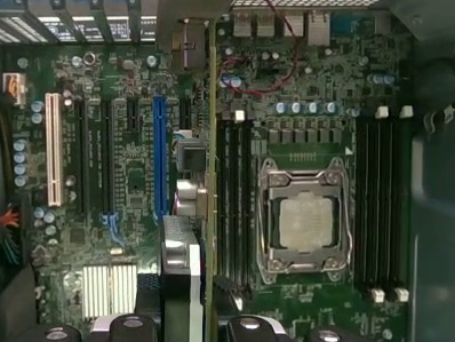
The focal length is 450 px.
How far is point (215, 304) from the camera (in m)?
0.127
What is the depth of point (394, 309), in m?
0.373
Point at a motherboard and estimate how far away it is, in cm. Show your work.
Location: (312, 90)
Edge pixels: (14, 180), (406, 180)
Size in pixels = 406 - 14 = 392 px
True size ≈ 31.5 cm
Distance = focal length · true size / size in pixels = 450 · 31.5 / 392 = 36.2 cm
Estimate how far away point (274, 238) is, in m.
0.363
